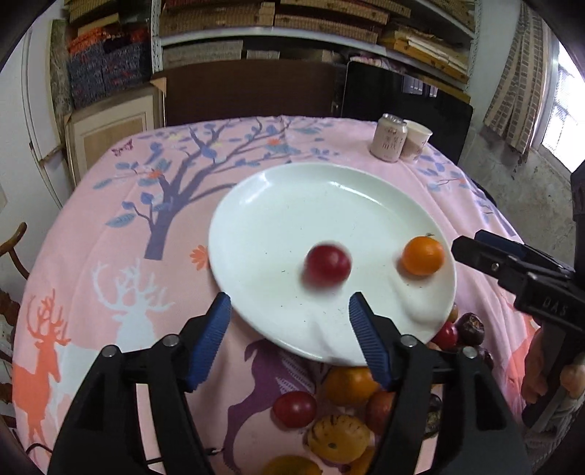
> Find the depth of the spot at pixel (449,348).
5.9 in
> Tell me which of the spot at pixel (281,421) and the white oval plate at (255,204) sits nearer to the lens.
the spot at pixel (281,421)
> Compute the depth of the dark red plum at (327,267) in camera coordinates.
7.0 in
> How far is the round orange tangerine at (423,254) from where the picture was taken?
7.5 in
